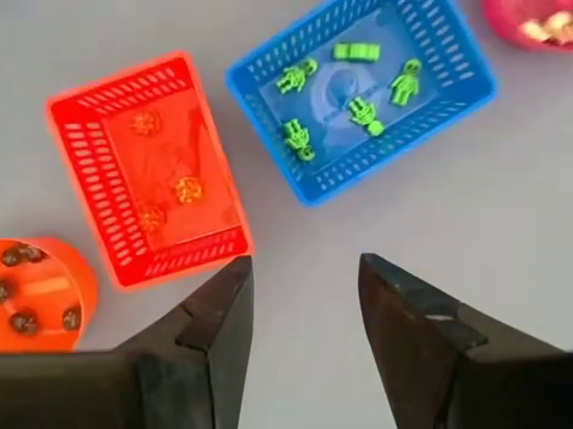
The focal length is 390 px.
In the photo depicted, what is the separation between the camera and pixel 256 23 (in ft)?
1.008

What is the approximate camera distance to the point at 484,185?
32.9 centimetres

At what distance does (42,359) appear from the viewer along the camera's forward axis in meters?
0.035

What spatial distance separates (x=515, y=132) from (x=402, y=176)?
0.095m

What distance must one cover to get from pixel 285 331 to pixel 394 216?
14.2cm

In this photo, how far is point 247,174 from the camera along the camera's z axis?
1.082 feet

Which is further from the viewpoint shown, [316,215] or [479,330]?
[316,215]

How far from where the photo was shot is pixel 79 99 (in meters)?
0.273

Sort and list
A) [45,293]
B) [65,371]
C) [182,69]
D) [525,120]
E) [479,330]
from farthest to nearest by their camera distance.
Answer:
[45,293] > [525,120] > [182,69] > [479,330] > [65,371]

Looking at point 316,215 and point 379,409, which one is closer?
point 316,215

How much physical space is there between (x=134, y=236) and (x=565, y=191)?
14.24 inches

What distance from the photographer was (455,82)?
290 mm

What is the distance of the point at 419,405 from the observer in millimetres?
74

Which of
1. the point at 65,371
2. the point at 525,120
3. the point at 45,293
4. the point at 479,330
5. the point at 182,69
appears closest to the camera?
the point at 65,371

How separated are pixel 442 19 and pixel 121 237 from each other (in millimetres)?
286

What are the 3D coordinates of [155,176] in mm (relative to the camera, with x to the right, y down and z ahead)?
(-113, -32, 329)

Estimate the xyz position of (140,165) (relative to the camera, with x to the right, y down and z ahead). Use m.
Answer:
(-0.126, -0.043, 0.328)

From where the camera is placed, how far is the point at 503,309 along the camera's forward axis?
1.146 feet

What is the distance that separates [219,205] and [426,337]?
277 millimetres

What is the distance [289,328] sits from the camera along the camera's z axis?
13.96 inches

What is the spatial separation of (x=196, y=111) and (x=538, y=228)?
11.95 inches

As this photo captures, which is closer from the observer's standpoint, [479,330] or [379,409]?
[479,330]

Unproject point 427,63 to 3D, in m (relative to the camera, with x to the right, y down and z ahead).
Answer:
(0.109, -0.117, 0.306)
